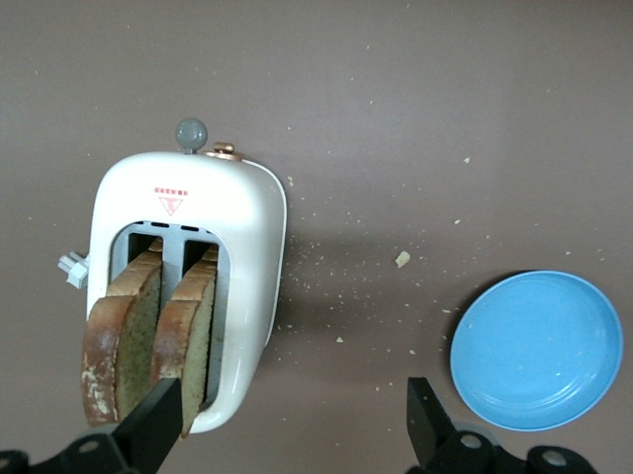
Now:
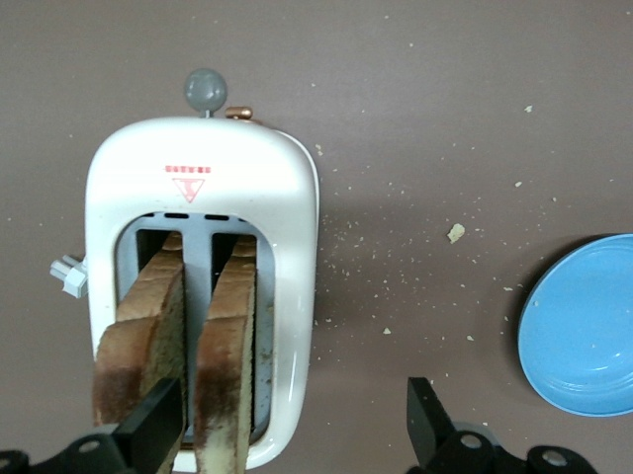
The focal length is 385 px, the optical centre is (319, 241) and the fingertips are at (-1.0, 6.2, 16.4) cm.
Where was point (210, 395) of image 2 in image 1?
[164, 350]
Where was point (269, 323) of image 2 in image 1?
[223, 313]
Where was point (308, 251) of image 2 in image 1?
[259, 260]
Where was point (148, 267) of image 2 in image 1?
[135, 261]
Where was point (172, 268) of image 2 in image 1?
[152, 263]
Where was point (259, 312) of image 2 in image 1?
[217, 304]
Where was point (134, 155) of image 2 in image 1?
[133, 178]
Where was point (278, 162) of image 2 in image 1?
[239, 193]
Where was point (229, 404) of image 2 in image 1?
[177, 358]
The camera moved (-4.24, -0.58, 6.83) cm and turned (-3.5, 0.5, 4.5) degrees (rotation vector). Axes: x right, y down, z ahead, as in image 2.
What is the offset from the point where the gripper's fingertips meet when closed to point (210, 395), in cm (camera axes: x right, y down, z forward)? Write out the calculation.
In image 1: (164, 350)
Lens distortion: small
Without the rotation = (164, 350) rotated by (3.5, -0.5, -4.5) degrees = (171, 337)
Disparity in y = 337 − 395 = -58 px
Pixels from centre = 337 − 241 = 96 px
Depth = (focal length × move down − pixels from centre × move ahead) / disparity = (385 × (-0.58) − 96 × 6.83) / (-58) = (-223.3 − 655.68) / (-58) = -878.98 / (-58) = 15.2 cm
Right of the camera ≈ -4.4 cm
Down from the camera ≈ 6.2 cm
From the fingertips = (right, down, depth) − fingertips = (-4.4, 6.2, 15.2) − (-1.0, 6.2, 16.4) = (-3.4, 0.0, -1.2) cm
Between the fingers? maybe
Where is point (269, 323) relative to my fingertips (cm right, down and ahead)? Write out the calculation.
In image 1: (223, 313)
Lens distortion: small
Without the rotation = (223, 313) rotated by (3.5, -0.5, -4.5) degrees = (225, 296)
Disparity in x = 225 − 269 = -44 px
Pixels from centre = 225 − 319 = -94 px
Depth = (focal length × move right − pixels from centre × move ahead) / disparity = (385 × (-4.24) − (-94) × 6.83) / (-44) = (-1632.4 − (-642.02)) / (-44) = -990.38 / (-44) = 22.5 cm
Right of the camera = (x − centre x) × depth / focal length = (269 − 319) × 22.5 / 385 = -2.9 cm
Down from the camera = (y − centre y) × depth / focal length = (323 − 241) × 22.5 / 385 = 4.8 cm
From the fingertips = (right, down, depth) − fingertips = (-2.9, 4.8, 22.5) − (-1.0, 6.2, 16.4) = (-1.9, -1.4, 6.1) cm
Between the fingers? no
